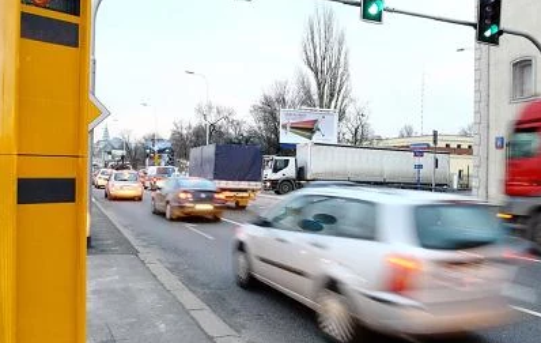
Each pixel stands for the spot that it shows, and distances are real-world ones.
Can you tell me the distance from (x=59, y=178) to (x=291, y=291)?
12.7 ft

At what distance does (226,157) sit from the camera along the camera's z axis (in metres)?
26.3

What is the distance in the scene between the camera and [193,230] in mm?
16291

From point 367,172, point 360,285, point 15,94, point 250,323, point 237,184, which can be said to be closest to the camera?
point 15,94

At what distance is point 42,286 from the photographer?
317 cm

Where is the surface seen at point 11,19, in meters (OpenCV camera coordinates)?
(-1.32, -0.78, 3.02)

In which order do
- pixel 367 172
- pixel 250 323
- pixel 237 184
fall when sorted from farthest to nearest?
pixel 367 172 → pixel 237 184 → pixel 250 323

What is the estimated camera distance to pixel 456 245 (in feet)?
16.6

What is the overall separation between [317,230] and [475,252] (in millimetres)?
1711

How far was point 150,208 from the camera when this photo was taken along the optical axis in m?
24.9

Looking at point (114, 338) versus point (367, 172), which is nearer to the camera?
point (114, 338)

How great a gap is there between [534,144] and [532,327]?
21.7ft

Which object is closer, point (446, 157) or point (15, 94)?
point (15, 94)

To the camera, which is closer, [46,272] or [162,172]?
[46,272]

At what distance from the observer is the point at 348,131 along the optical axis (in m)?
59.1

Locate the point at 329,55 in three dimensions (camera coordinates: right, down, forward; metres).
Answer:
(5.40, -10.57, 51.50)

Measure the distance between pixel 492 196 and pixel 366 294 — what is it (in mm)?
19672

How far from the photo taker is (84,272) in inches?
133

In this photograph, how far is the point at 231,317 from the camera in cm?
670

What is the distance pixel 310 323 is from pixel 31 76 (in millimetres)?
4355

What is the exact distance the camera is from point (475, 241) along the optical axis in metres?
5.16

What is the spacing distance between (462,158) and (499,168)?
47749mm

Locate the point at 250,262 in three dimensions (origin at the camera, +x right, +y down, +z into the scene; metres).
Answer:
(-0.26, 1.22, 7.82)
